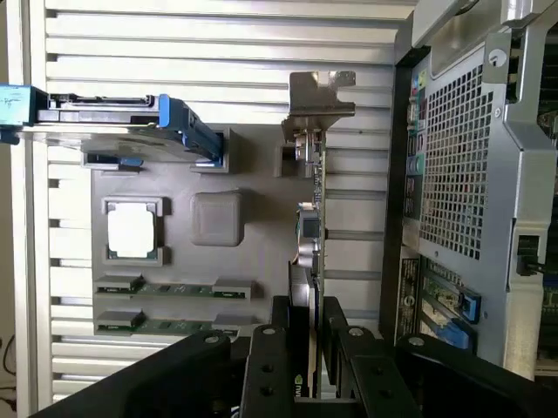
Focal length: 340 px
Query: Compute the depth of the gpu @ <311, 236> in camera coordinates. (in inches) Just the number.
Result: 5.8
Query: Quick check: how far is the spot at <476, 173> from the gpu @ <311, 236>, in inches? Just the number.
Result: 4.5
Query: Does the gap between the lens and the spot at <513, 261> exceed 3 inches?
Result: yes
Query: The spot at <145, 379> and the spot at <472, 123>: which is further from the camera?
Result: spot at <472, 123>
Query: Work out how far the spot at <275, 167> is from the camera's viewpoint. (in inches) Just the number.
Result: 11.5
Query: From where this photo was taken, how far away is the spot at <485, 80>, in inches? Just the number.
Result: 6.8
